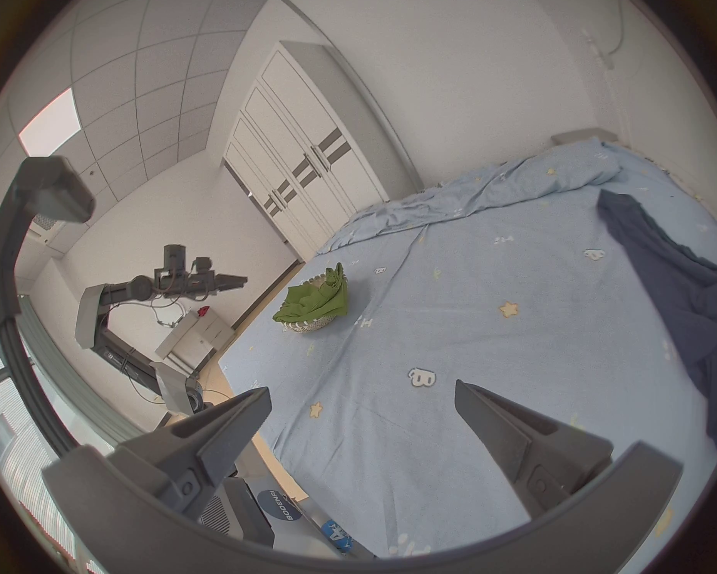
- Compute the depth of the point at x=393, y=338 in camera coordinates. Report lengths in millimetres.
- Roughly 422 millimetres from the viewpoint.
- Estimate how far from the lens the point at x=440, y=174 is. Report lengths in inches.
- It's 60 inches away.
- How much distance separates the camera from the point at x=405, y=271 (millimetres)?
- Its depth is about 601 millimetres.
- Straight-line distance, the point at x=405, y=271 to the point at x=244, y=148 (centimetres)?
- Approximately 223 centimetres.
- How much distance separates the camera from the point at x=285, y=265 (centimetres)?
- Around 358 centimetres.
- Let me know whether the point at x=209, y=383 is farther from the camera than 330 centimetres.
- No
